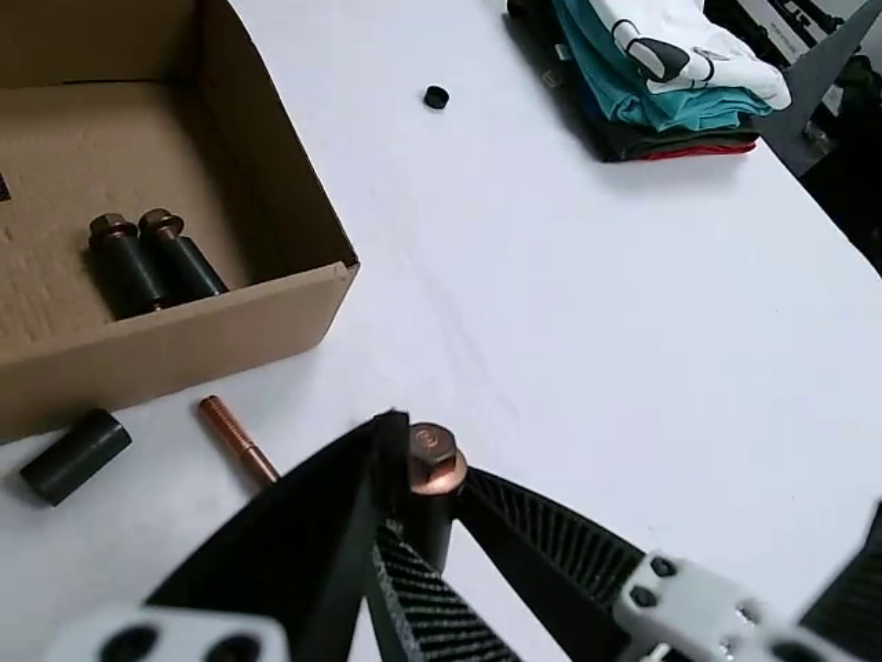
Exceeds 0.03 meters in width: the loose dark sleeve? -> no
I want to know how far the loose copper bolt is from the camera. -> about 0.26 meters
